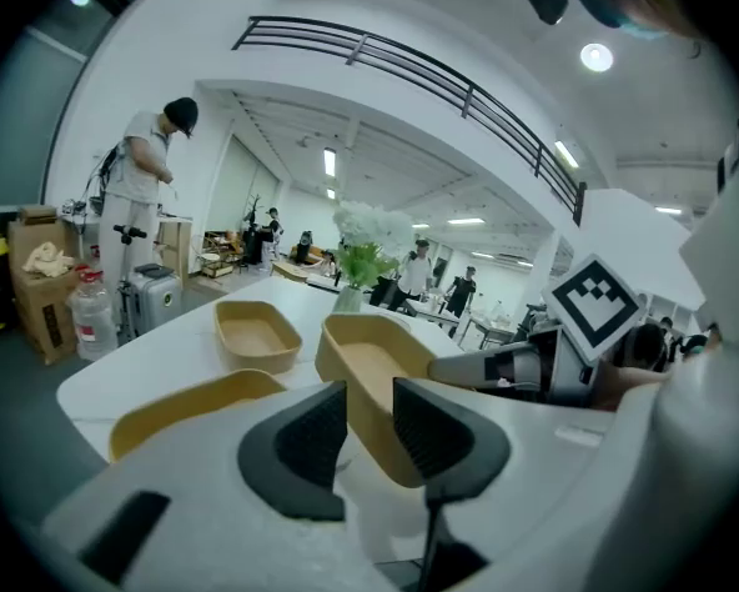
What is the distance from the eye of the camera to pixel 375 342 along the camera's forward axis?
218 millimetres

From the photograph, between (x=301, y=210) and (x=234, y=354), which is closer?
(x=234, y=354)

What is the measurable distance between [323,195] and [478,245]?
4.456 meters

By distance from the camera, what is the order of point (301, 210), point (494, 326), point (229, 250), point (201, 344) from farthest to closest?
point (301, 210) > point (229, 250) > point (494, 326) > point (201, 344)

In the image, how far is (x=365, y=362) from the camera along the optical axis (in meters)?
0.187

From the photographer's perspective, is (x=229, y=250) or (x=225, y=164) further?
(x=229, y=250)

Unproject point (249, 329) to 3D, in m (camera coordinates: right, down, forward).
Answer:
(-0.224, 0.063, 0.313)

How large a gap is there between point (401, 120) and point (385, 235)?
2270mm

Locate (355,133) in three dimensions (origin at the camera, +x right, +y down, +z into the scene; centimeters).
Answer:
(-19.4, -230.9, 214.8)

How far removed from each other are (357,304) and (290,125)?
3.784 meters

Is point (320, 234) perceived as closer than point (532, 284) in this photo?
No

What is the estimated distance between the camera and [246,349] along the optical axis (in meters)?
0.265

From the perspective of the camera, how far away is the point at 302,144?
240.5 centimetres

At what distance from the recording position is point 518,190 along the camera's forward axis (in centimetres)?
200.0

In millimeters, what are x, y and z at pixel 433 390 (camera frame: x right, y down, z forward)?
(34, 50, 92)

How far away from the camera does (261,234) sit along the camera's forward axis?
3.799 m

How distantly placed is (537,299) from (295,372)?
11.753 ft

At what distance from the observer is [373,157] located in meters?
2.949

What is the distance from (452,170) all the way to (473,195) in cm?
75.0

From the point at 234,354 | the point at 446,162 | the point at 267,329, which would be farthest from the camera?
the point at 446,162

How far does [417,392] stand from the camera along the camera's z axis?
0.090 m

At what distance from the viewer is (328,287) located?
190.0 centimetres

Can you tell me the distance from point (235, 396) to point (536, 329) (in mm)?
297
